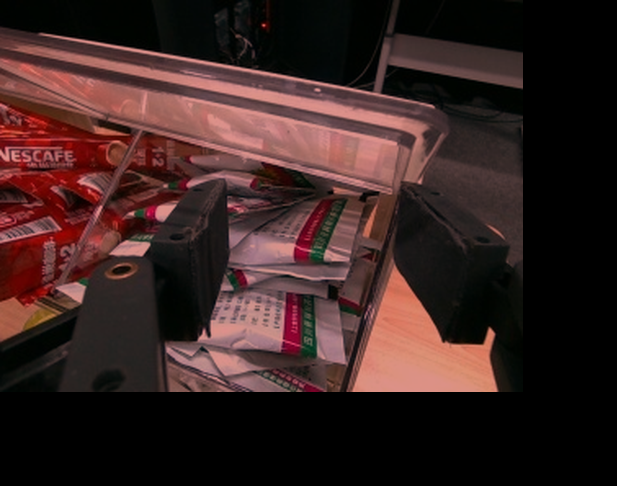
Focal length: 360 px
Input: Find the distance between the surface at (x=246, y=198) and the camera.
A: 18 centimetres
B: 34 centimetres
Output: A
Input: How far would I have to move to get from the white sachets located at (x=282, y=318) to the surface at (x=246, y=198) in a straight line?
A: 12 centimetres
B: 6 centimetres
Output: B
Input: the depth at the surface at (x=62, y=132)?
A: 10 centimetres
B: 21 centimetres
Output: B
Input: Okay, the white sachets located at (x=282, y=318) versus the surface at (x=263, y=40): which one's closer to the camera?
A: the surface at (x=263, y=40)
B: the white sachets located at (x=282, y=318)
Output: B
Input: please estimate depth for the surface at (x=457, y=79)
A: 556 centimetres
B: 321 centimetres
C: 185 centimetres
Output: C
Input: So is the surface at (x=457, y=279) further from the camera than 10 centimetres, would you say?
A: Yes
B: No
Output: B
